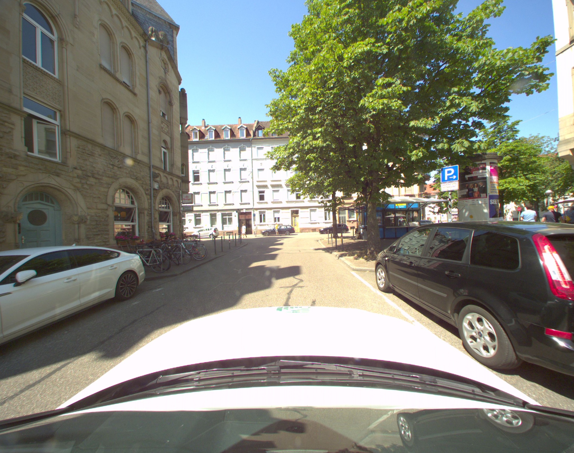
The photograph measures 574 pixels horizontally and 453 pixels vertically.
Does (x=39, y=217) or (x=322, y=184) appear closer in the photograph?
(x=39, y=217)

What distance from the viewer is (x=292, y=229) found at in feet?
100

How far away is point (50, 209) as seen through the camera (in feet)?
26.4

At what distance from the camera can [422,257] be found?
136 inches

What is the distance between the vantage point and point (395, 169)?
8.14 m

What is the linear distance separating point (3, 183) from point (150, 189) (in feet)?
21.6

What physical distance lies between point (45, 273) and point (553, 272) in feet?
21.2

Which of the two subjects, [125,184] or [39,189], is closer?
[39,189]

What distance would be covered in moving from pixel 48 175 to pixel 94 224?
2.41 meters

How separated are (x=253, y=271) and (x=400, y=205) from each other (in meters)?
13.1

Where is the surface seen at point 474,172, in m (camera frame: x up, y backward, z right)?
(2.19, -9.06, 7.75)

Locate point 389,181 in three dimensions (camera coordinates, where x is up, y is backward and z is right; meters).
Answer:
(1.93, -9.69, 4.43)

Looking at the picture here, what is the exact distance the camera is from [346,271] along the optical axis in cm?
707

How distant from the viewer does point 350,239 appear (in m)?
16.6

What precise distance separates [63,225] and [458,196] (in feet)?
54.5

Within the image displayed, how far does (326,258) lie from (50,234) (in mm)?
10841

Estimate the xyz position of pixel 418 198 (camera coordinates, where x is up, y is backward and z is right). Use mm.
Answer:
(1915, -15532, 9229)

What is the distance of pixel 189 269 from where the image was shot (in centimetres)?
831

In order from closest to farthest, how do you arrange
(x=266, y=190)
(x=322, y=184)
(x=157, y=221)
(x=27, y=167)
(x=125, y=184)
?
1. (x=27, y=167)
2. (x=125, y=184)
3. (x=157, y=221)
4. (x=322, y=184)
5. (x=266, y=190)

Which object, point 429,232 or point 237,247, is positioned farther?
point 237,247

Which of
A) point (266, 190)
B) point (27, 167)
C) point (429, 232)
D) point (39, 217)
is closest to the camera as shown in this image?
point (429, 232)

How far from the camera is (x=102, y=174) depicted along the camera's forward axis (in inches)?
386

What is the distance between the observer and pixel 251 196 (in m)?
35.4
